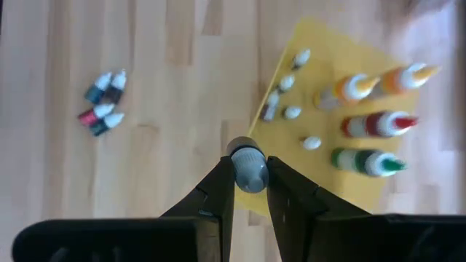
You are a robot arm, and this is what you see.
[request] After mirroring the image left-to-right, which would appear higher, the white cap at [112, 119] or the small bottle at [376, 163]? Return JSON.
[reply] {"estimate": "the white cap"}
[request] The white cap at [112, 119] gets reached by a sideways scan starting at the image centre if the scan goes which way, right or left? Return JSON.
[reply] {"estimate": "left"}
[request] From the camera's view, does putting your hand on the left side of the white cap at [112, 119] and pushing move the white cap at [112, 119] toward the small bottle at [376, 163]? Return JSON.
[reply] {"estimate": "yes"}
[request] If you were moving the small bottle at [376, 163] instead, would you move it right or left, as the camera sees it, to put it dead centre? Return JSON.
[reply] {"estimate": "left"}
